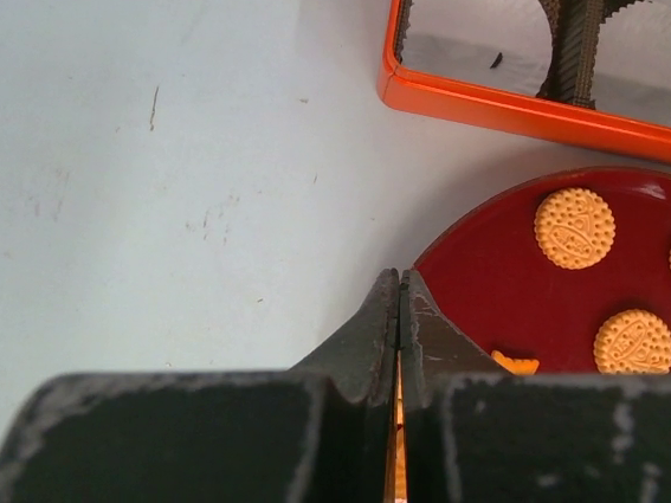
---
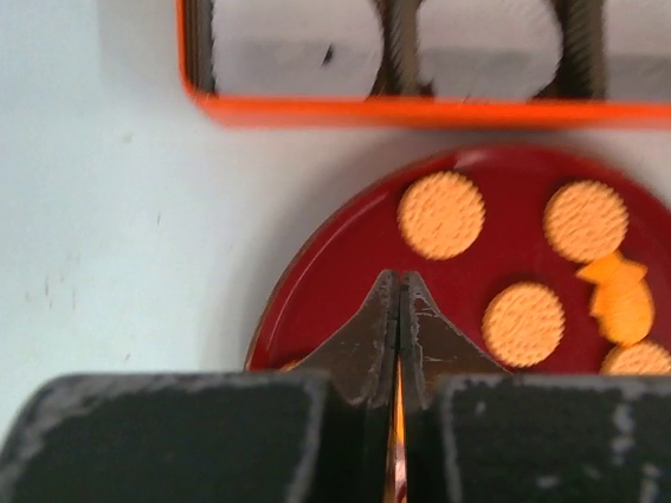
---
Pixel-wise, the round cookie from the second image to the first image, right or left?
Right
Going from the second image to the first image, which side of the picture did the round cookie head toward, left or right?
Right
